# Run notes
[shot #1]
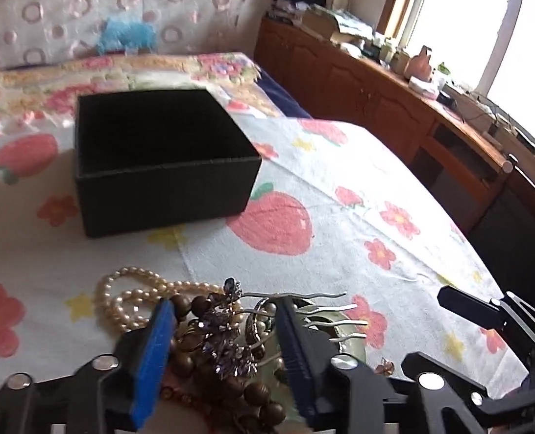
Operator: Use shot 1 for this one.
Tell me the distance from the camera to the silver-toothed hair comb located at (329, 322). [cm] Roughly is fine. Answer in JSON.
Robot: {"estimate_cm": 17}
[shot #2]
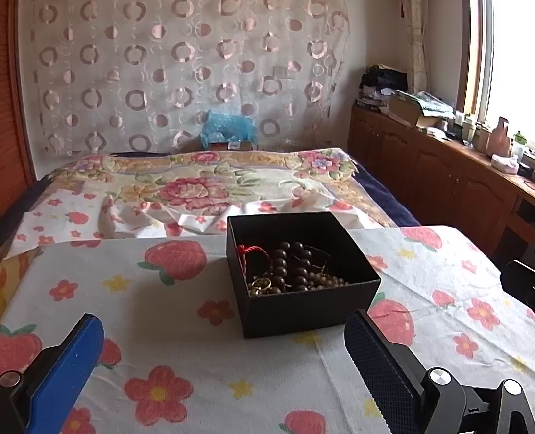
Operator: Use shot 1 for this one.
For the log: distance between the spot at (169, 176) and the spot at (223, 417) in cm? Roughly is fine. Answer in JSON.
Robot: {"estimate_cm": 15}
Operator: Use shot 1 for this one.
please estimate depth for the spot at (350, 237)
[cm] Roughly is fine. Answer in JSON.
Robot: {"estimate_cm": 27}
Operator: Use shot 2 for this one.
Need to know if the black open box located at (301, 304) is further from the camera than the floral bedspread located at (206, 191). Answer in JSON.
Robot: {"estimate": false}
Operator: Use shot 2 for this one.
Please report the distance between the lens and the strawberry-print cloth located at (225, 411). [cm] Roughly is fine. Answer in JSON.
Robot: {"estimate_cm": 19}
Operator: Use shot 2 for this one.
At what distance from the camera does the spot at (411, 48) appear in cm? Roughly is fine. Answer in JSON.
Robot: {"estimate_cm": 176}
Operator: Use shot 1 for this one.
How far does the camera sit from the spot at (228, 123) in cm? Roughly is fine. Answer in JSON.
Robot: {"estimate_cm": 24}
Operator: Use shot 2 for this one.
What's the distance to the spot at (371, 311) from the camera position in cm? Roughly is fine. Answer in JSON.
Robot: {"estimate_cm": 30}
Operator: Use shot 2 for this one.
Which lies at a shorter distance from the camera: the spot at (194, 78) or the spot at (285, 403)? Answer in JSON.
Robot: {"estimate": "spot at (285, 403)"}
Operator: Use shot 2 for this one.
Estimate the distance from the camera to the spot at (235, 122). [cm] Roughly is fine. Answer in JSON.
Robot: {"estimate_cm": 202}
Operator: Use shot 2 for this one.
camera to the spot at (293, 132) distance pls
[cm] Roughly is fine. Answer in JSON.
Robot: {"estimate_cm": 218}
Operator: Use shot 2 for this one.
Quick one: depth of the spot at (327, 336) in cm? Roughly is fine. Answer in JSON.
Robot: {"estimate_cm": 27}
